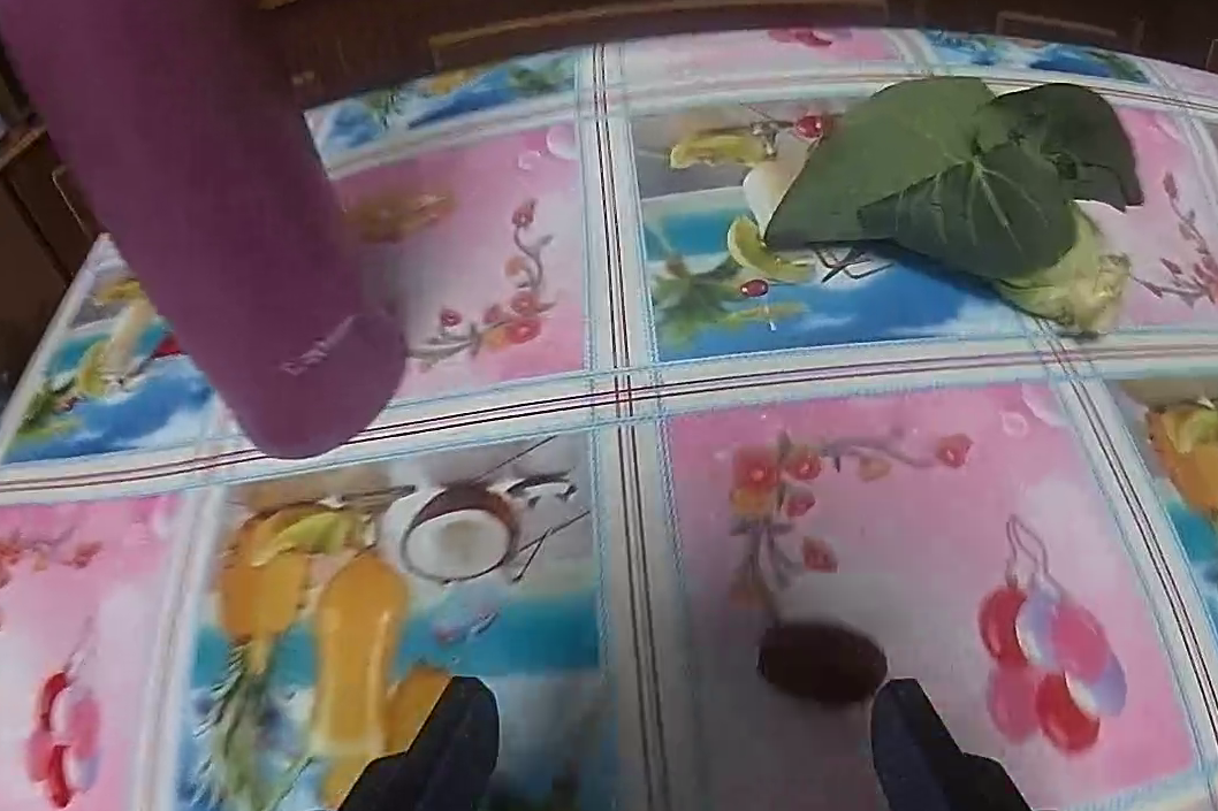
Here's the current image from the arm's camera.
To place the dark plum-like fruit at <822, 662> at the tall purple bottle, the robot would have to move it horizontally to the left in the image.
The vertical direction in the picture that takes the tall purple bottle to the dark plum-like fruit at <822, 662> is down.
